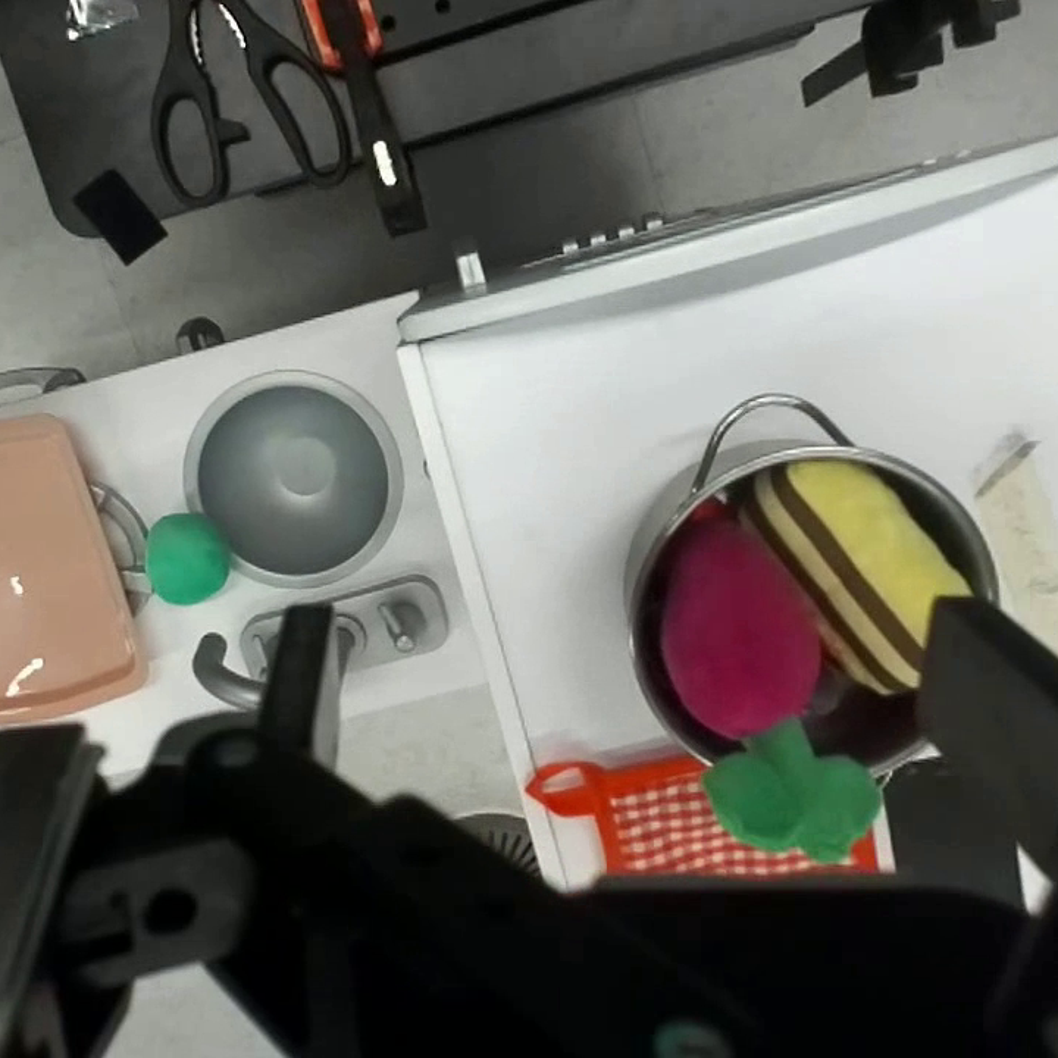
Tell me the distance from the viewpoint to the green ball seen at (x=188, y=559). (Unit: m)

0.769

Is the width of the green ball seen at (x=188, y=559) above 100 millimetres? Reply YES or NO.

NO

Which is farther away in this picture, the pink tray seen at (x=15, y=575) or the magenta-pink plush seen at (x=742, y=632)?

pink tray

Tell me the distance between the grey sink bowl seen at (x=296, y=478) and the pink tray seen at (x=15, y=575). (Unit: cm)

21.9

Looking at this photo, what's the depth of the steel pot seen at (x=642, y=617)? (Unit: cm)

37.6

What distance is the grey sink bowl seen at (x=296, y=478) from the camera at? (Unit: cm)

83.8

